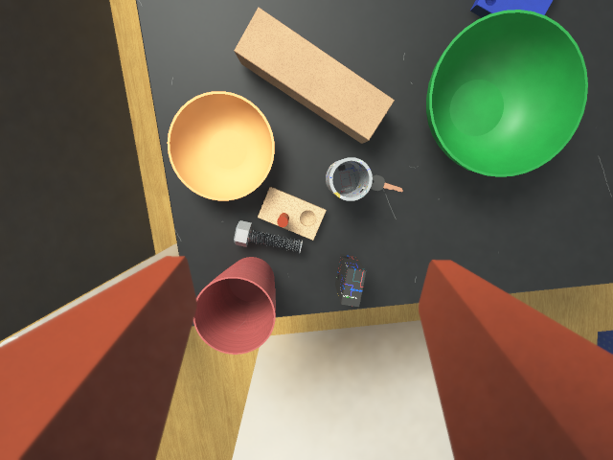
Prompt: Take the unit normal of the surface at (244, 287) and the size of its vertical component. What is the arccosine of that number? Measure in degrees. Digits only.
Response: 0

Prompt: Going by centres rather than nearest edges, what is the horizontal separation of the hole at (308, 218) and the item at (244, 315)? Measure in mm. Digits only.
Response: 126

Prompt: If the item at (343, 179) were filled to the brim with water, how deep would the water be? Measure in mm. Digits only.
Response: 71

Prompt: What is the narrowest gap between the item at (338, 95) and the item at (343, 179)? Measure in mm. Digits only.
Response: 28

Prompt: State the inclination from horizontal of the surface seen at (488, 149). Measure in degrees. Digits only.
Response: 40

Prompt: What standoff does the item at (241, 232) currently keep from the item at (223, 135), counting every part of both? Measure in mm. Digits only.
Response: 39

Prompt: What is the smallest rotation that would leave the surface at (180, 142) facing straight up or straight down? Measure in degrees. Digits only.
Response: 60

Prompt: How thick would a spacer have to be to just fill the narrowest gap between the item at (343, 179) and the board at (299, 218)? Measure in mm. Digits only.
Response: 25

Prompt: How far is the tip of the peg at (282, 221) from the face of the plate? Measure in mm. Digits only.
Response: 41

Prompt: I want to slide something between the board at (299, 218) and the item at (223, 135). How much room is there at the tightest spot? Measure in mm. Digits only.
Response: 22

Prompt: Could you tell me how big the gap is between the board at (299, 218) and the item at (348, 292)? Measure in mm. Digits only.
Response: 47

